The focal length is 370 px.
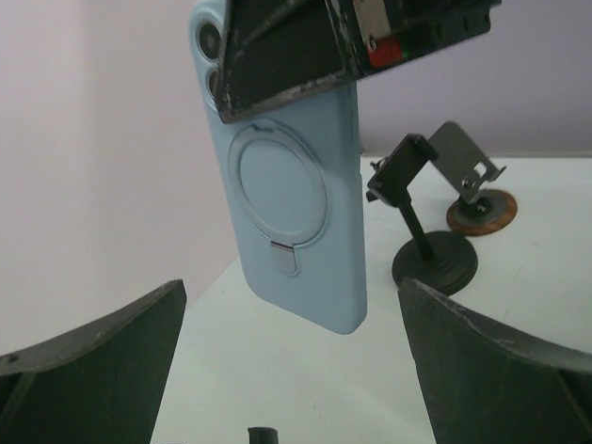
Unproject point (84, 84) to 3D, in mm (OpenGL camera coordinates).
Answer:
(-353, 230, -612)

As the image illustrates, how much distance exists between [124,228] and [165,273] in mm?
120

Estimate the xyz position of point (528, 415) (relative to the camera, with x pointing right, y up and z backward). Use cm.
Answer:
(3.8, -3.2, -6.0)

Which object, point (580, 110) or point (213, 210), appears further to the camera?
point (213, 210)

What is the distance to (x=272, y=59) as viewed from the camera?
12.9 centimetres

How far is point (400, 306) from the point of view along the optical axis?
4.87 inches

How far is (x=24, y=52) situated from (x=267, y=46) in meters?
0.63

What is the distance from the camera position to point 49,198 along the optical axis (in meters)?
0.61

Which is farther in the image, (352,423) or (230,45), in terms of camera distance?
(352,423)

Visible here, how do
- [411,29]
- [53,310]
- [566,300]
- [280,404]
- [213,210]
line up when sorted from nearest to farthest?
[411,29] → [566,300] → [280,404] → [53,310] → [213,210]

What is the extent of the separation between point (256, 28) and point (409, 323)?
0.11m

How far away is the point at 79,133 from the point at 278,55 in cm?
61.6

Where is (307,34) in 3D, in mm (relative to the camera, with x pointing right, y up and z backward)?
(4, 58, -114)

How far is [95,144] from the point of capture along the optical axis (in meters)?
0.63

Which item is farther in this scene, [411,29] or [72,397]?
[411,29]

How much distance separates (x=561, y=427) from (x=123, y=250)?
726mm

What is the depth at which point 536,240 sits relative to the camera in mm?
446

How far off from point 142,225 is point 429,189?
52.7 cm

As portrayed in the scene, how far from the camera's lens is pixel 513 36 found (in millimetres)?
528

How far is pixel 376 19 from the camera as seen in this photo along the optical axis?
0.293 feet

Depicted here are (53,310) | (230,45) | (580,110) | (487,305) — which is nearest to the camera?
(230,45)

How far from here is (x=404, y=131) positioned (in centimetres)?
79.9

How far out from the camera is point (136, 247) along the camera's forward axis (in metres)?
0.70
